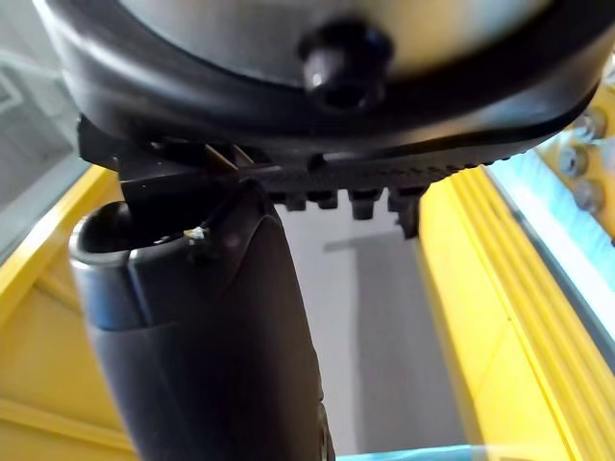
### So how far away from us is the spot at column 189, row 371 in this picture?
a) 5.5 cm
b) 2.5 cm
a

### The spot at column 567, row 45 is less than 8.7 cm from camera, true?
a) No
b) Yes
b

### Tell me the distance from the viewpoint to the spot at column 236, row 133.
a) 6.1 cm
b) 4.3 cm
a

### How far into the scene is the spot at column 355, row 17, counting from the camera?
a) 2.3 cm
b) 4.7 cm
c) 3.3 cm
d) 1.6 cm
b

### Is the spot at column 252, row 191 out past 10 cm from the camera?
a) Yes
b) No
b

